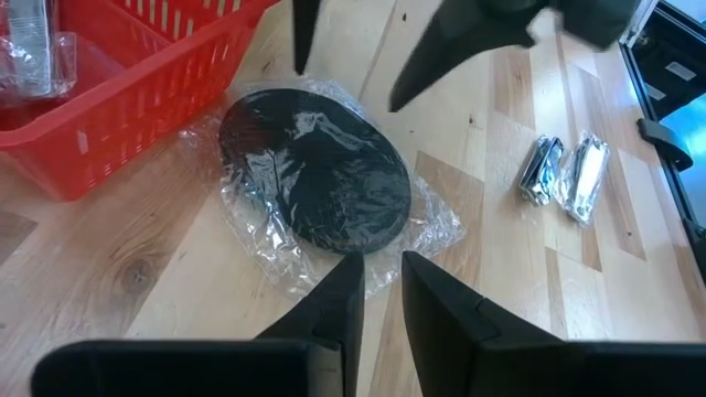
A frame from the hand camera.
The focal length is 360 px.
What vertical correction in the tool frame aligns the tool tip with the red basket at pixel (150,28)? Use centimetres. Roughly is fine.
Up: 8 cm
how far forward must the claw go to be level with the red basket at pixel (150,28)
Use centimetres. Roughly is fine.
10 cm
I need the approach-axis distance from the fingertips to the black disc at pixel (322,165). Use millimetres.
68 mm
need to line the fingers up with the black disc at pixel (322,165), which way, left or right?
Left
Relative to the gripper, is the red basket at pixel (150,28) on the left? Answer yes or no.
Yes
